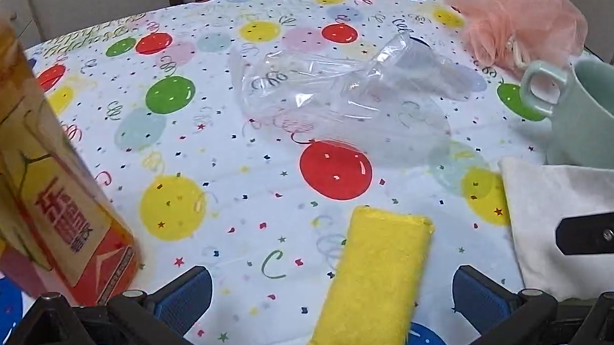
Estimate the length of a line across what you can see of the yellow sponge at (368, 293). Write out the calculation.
Actual span ≈ 3.7 cm
Opposite edges: (331, 284), (413, 304)
Span in the image = √((413 − 331)² + (304 − 284)²) = 84 px
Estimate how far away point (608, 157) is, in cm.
17.5
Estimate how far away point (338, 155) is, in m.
0.235
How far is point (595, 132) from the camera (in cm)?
17.6
